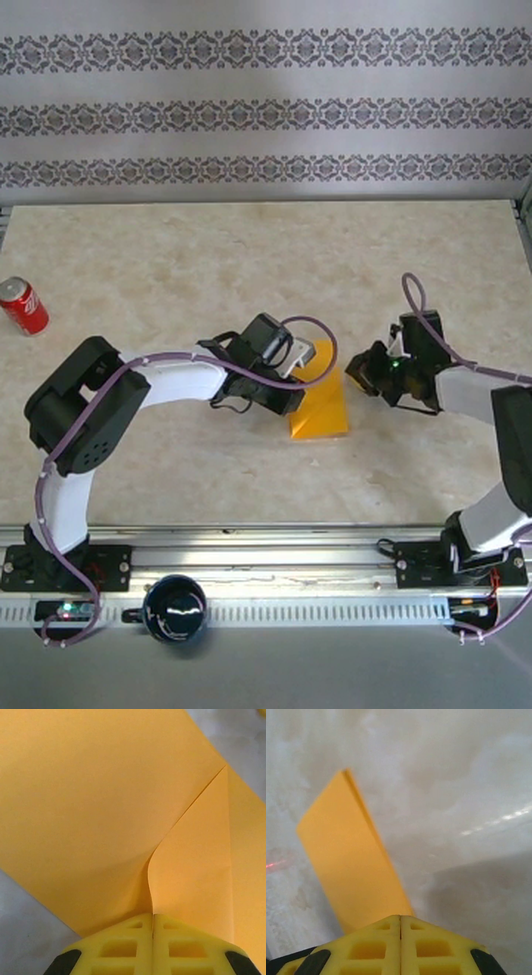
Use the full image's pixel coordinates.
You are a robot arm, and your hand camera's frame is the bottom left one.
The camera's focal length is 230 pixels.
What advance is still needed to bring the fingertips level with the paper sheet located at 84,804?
Roughly 0.6 in
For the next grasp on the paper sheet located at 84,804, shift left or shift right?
Left
